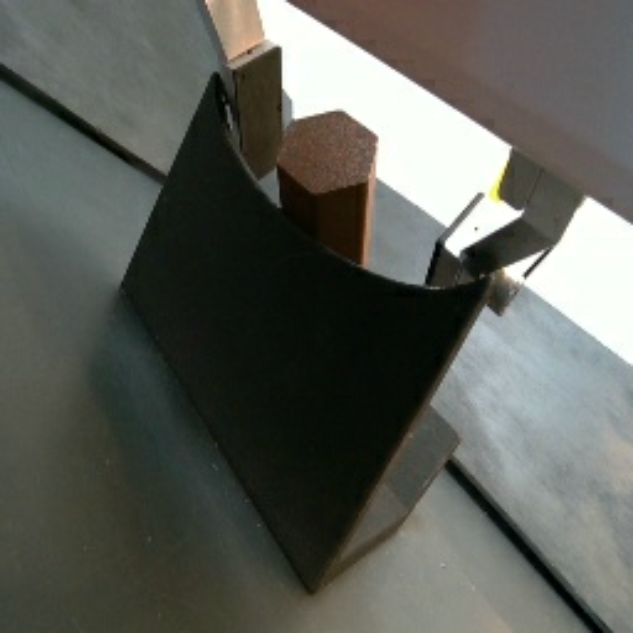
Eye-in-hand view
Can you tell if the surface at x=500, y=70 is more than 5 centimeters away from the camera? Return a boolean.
true
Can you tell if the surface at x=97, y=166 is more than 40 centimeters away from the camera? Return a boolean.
false
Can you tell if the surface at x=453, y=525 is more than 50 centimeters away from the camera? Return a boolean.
false
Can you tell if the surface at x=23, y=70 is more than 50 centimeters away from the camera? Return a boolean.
false
